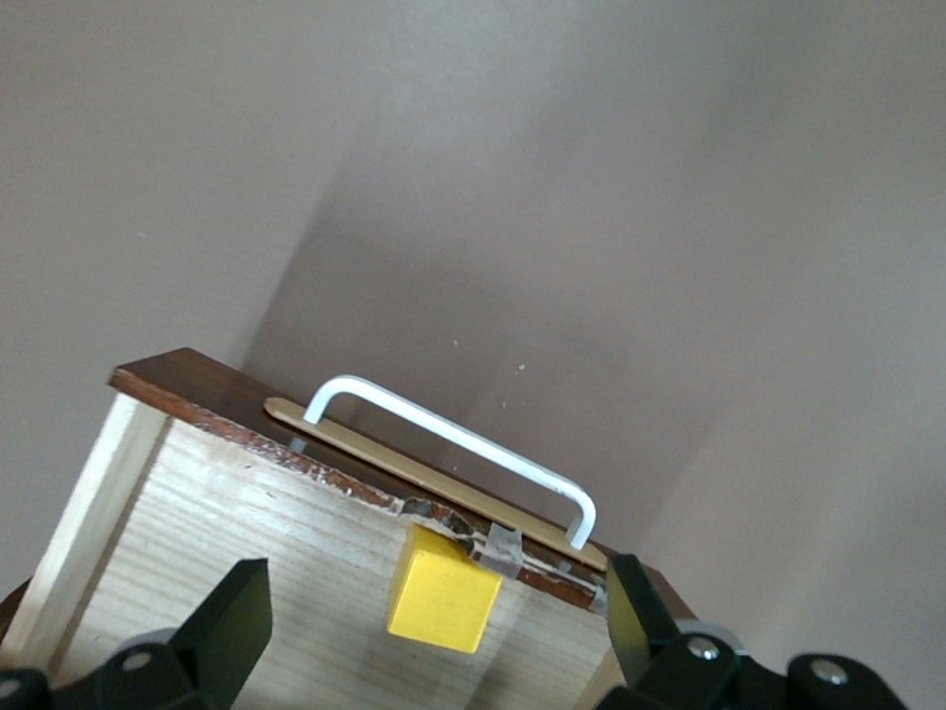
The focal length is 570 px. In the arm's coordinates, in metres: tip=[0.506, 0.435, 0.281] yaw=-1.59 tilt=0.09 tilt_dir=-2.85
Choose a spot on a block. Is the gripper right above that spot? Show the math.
Block: pixel (441, 592)
Where the gripper would land: (445, 418)
Offset right in the picture ≈ -0.004 m
Offset up in the picture ≈ -0.085 m
Picture right, in the arm's axes = (cos(yaw), sin(yaw)) = (cos(-1.59), sin(-1.59)) = (-0.019, -1.000)
Picture up, in the arm's axes = (-sin(yaw), cos(yaw)) = (1.000, -0.019)
Move = offset right × picture right + offset up × picture up = -0.004 × (-0.019, -1.000) + (-0.085) × (1.000, -0.019) = (-0.085, 0.006) m
Goal = tip + move = (0.506, 0.435) + (-0.085, 0.006) = (0.421, 0.441) m
Length of the move = √((-0.085)² + 0.006²) = 0.085 m
Lined up (within 0.02 m)? 0.085 ≥ 0.02, so no
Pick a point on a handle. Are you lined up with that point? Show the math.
Handle: pixel (458, 440)
Where the gripper would land: (445, 418)
Offset right in the picture ≈ 0.006 m
Offset up in the picture ≈ -0.011 m
Picture right, in the arm's axes = (cos(yaw), sin(yaw)) = (cos(-1.59), sin(-1.59)) = (-0.019, -1.000)
Picture up, in the arm's axes = (-sin(yaw), cos(yaw)) = (1.000, -0.019)
Move = offset right × picture right + offset up × picture up = 0.006 × (-0.019, -1.000) + (-0.011) × (1.000, -0.019) = (-0.011, -0.006) m
Goal = tip + move = (0.506, 0.435) + (-0.011, -0.006) = (0.495, 0.429) m
Length of the move = √((-0.011)² + (-0.006)²) = 0.013 m
Lined up (within 0.02 m)? 0.013 < 0.02, so yes
